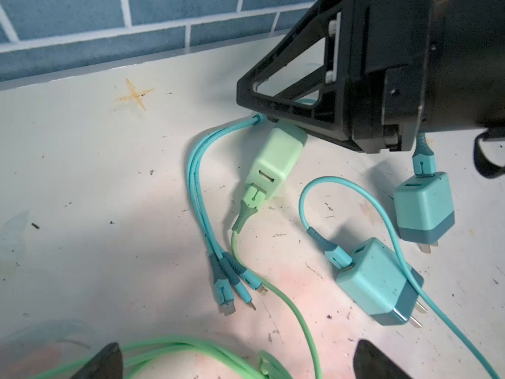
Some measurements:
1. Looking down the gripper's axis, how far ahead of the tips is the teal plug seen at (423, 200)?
0.110 metres
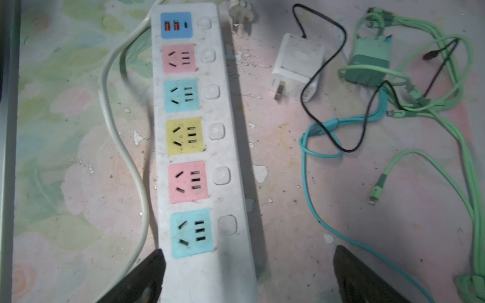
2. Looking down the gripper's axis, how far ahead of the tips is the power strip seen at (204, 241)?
0.041 metres
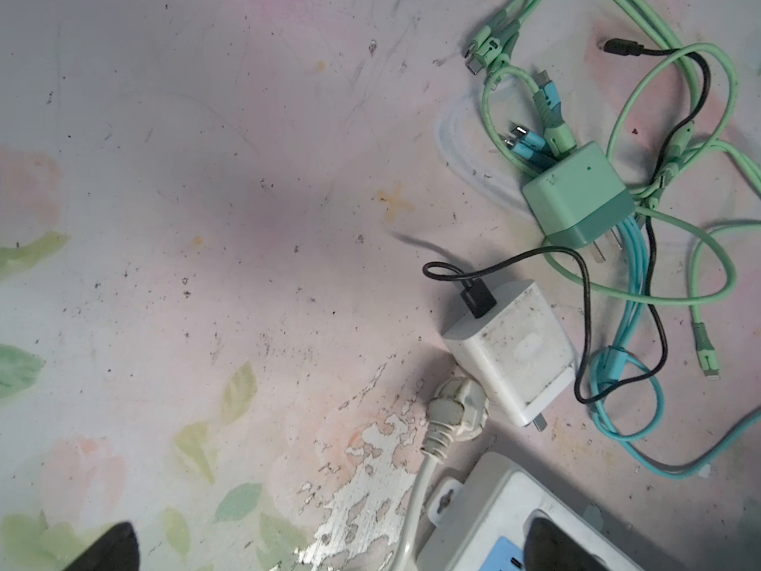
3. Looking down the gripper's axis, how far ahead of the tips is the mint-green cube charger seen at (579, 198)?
0.165 metres
